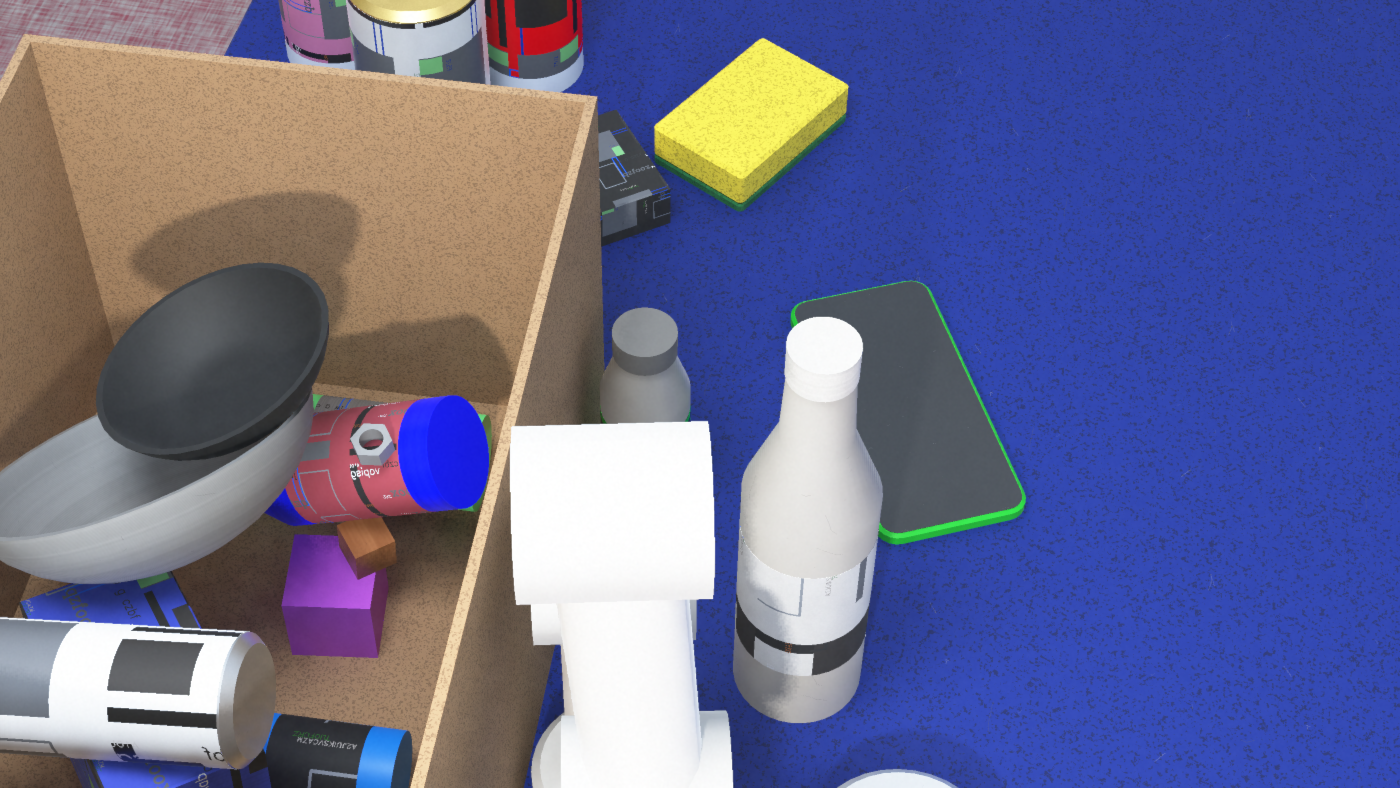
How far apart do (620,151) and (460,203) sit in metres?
0.211

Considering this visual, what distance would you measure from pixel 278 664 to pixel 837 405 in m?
0.323

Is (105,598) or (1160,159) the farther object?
(1160,159)

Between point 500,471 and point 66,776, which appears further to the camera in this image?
point 66,776

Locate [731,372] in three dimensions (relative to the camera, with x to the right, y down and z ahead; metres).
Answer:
(0.016, -0.011, 1.194)

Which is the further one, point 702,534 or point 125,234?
point 125,234

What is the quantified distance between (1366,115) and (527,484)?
2.565 ft

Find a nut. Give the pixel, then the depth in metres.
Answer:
(369, 435), 1.000 metres

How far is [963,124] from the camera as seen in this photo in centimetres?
131.7

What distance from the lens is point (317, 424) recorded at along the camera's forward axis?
1.029 metres

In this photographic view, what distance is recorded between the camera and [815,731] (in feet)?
3.465

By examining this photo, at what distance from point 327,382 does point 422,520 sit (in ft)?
0.337

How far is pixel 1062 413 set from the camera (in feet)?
3.872

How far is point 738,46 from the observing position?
1.357 meters

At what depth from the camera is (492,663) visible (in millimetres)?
902

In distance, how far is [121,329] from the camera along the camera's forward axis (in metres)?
1.171

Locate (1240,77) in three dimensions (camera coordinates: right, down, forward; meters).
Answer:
(0.317, -0.186, 1.346)

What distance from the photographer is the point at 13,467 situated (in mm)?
1002

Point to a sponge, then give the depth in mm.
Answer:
[750, 124], 1273 mm
